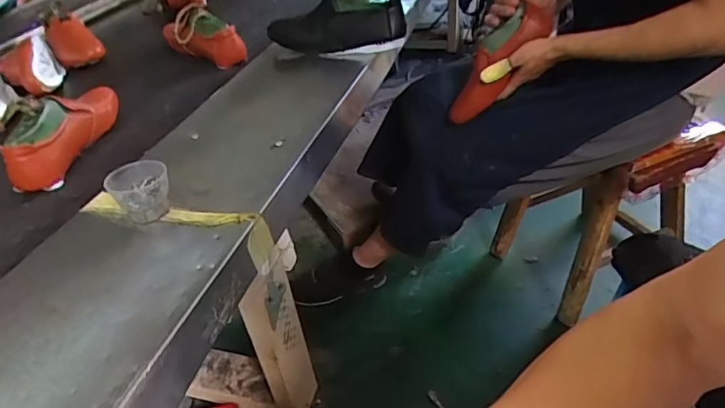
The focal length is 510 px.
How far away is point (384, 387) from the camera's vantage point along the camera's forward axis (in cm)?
113.8

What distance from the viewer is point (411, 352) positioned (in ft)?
3.990

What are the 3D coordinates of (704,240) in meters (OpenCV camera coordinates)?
(1.042, 0.112, 1.540)

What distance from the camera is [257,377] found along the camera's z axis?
1079mm

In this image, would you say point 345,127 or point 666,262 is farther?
point 345,127

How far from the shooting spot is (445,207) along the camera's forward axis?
1041 mm

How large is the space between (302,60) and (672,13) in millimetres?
605

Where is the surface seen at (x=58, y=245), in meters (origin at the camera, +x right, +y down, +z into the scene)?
(-0.330, 0.045, 0.548)

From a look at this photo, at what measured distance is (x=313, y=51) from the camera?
926 millimetres

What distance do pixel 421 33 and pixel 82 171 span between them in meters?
2.035

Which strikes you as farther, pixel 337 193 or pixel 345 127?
pixel 337 193

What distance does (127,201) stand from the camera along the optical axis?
0.548 meters

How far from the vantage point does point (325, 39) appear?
909mm

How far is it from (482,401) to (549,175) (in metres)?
0.504

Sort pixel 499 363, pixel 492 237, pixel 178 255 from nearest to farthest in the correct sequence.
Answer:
pixel 178 255 < pixel 499 363 < pixel 492 237

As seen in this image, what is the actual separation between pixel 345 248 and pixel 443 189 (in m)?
0.467

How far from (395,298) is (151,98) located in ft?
2.602

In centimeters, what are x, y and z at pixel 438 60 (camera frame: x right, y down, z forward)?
(40.7, -76.7, 271.0)

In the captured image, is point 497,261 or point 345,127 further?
point 497,261

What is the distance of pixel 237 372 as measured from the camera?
3.636ft

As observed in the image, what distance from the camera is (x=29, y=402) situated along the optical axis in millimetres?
396

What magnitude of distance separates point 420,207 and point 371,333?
1.277 feet

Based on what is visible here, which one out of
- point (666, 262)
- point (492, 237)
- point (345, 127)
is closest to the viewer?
point (666, 262)
